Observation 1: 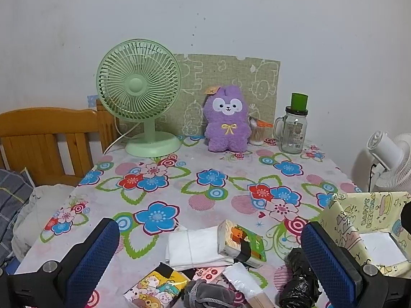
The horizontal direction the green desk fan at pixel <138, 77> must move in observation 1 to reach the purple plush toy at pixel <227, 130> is right.
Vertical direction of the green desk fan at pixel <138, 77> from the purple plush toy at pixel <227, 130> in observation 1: up
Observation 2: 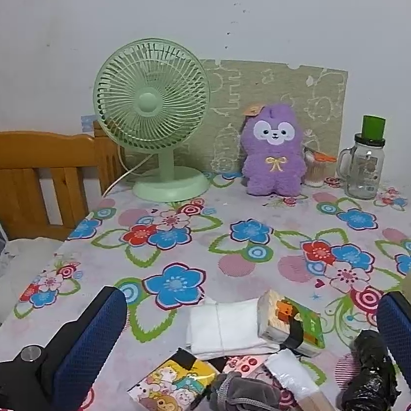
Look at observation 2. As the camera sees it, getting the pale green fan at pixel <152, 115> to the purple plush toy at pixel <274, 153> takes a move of 22.2 cm right, 4.6 cm down and 15.0 cm forward.
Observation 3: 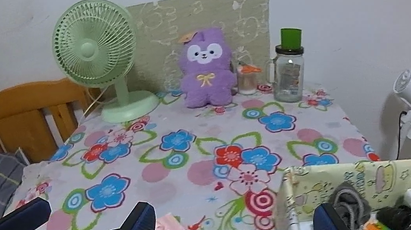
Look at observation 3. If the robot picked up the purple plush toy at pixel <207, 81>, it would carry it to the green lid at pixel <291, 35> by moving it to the right in the frame.
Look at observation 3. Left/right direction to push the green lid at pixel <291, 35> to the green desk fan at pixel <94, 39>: left.
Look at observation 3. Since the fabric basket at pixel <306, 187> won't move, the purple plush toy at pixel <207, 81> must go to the right in the image to meet it.
